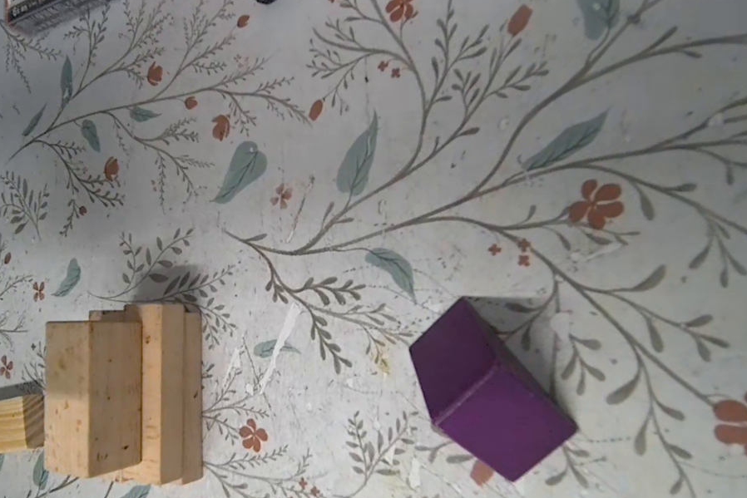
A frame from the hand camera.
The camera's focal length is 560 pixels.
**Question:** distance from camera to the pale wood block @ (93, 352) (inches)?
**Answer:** It's 9.0 in away.

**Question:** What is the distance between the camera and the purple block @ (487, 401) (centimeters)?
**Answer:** The camera is 17.8 cm from the purple block @ (487, 401).

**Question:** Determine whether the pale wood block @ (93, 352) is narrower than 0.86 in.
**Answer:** no

